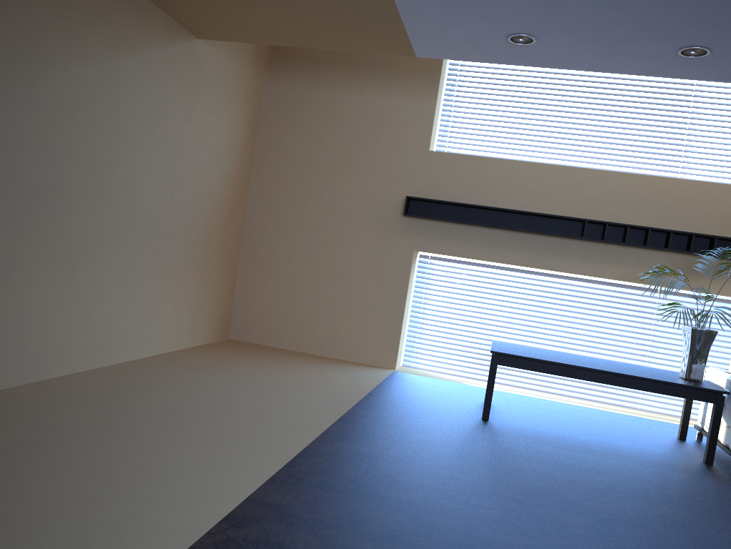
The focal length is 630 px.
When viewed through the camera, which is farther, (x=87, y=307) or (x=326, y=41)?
(x=326, y=41)

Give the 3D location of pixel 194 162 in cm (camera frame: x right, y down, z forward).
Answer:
(-169, -127, 626)

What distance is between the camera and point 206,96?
628 centimetres

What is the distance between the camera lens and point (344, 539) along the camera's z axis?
277 cm

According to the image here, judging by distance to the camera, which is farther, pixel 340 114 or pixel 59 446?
pixel 340 114

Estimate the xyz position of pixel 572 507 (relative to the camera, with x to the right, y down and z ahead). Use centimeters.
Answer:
(119, 123, 362)

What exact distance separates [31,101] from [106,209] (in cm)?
110

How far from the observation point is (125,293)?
5466 millimetres

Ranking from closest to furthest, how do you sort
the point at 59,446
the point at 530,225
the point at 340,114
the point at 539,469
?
the point at 59,446
the point at 539,469
the point at 530,225
the point at 340,114

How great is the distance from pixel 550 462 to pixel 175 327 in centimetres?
386

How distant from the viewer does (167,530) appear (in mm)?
2613

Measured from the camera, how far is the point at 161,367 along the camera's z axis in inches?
222

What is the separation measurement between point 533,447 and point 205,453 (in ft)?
8.24

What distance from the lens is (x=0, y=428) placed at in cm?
349

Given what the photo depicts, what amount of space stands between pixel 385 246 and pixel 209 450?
410cm

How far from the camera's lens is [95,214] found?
4.89m

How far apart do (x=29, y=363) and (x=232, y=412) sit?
146 centimetres

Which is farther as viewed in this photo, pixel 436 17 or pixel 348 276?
pixel 348 276

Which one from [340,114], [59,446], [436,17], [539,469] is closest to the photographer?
[59,446]

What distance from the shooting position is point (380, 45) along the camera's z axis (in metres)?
5.37

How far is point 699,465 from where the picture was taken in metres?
5.00

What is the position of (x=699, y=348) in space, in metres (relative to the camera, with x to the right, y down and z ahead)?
(2.85, 0.49, 5.39)

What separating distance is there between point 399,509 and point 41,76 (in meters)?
3.52
